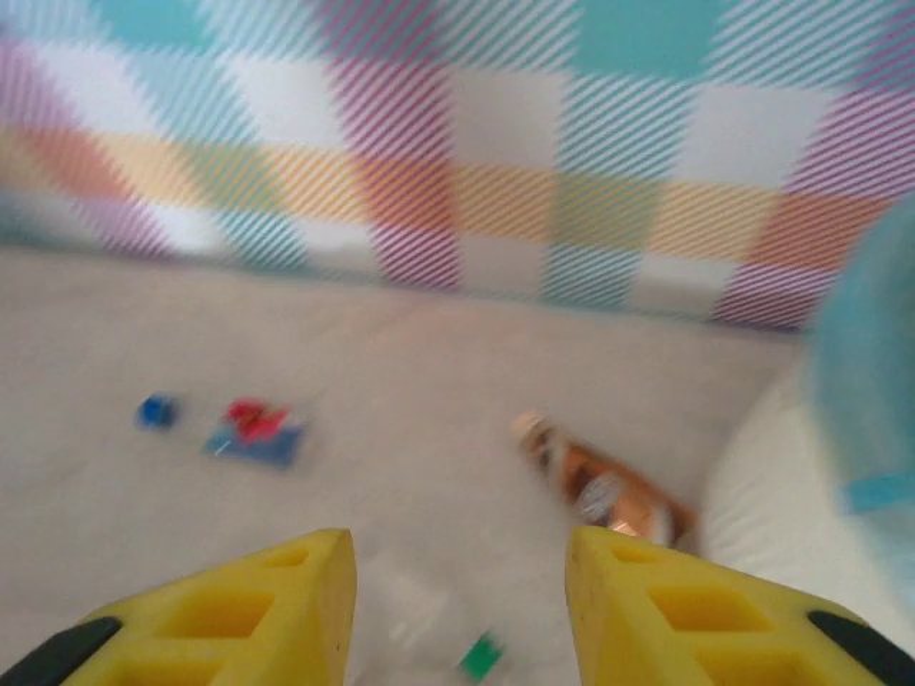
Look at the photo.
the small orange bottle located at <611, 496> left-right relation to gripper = right
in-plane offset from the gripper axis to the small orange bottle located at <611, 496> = right by 121 millimetres, then down by 223 millimetres
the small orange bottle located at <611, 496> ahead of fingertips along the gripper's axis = 269 millimetres
